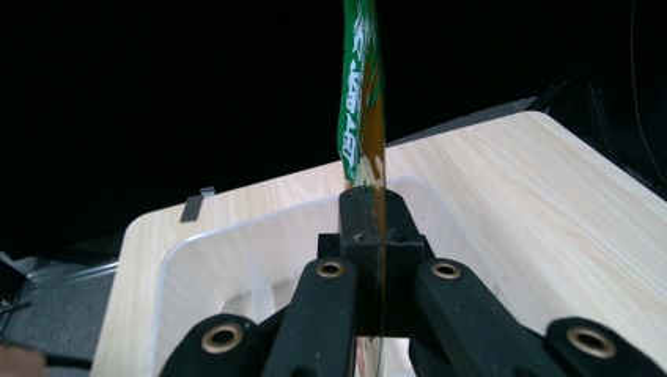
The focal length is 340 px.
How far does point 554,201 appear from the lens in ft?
1.246

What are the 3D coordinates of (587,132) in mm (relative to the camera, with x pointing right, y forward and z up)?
(930, 1234, 208)

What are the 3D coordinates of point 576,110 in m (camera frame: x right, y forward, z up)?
(0.879, 1.218, 0.285)

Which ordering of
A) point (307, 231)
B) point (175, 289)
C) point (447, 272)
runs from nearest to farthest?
point (447, 272), point (175, 289), point (307, 231)

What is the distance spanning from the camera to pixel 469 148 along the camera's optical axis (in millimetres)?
462

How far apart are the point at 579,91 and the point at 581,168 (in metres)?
0.991

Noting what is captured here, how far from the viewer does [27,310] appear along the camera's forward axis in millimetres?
1124

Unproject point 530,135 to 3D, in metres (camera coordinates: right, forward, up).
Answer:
(0.271, 0.463, 0.074)

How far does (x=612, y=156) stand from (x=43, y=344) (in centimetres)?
198.6

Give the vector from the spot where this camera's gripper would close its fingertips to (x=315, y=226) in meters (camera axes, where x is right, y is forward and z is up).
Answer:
(-0.025, 0.208, -0.027)

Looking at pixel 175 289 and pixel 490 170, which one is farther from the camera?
pixel 490 170

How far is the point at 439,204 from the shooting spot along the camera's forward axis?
295 mm

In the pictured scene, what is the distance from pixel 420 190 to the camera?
309 millimetres

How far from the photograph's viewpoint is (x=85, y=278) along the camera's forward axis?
3.903ft

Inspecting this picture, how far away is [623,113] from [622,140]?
96 mm

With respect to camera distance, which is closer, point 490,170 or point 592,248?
point 592,248

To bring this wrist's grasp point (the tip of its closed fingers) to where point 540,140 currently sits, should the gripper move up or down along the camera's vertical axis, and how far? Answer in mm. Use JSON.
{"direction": "up", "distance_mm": 74}

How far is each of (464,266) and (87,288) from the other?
1431 mm

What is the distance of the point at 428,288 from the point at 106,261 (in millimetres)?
1433

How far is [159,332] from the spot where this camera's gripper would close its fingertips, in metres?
0.207

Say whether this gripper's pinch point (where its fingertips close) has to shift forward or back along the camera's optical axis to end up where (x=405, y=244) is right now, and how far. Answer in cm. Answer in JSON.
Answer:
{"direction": "back", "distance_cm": 3.5}

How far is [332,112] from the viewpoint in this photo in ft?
3.071

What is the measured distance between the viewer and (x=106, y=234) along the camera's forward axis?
107.1 cm

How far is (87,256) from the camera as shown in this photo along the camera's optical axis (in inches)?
47.29

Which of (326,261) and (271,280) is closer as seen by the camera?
(326,261)

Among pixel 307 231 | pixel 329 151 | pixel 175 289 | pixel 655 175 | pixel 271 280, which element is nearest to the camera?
pixel 175 289

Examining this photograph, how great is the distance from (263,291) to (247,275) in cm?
2.7
